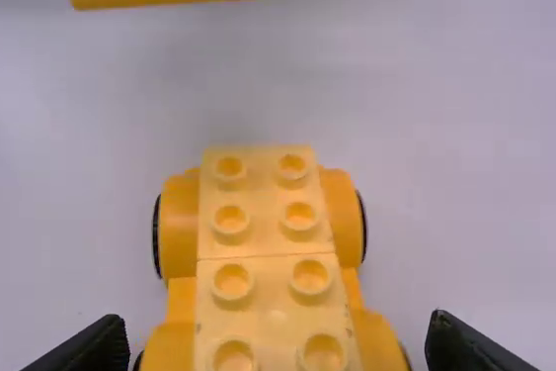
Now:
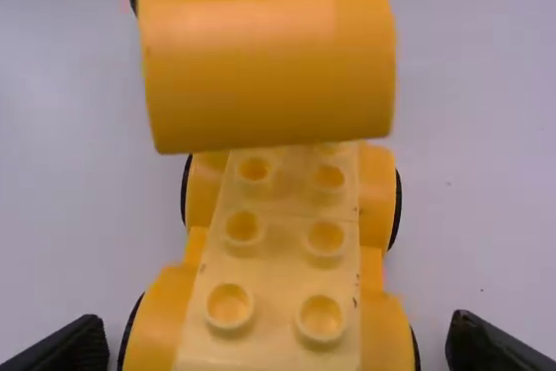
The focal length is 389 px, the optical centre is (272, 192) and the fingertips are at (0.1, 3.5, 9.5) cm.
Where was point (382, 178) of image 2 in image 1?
[346, 202]
